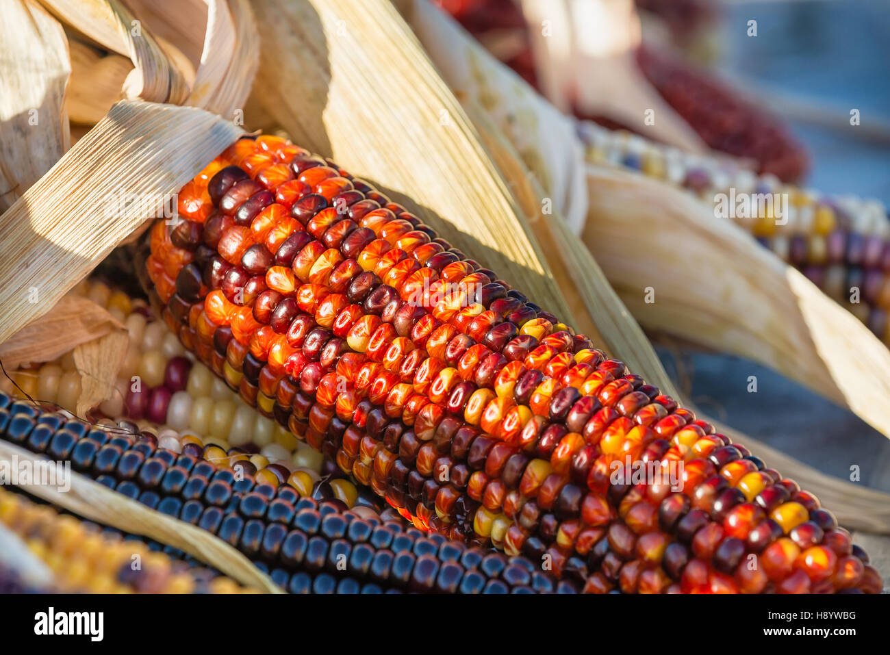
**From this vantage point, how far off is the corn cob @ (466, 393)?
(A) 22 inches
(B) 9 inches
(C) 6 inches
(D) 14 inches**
B

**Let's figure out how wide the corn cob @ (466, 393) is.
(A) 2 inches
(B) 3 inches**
A

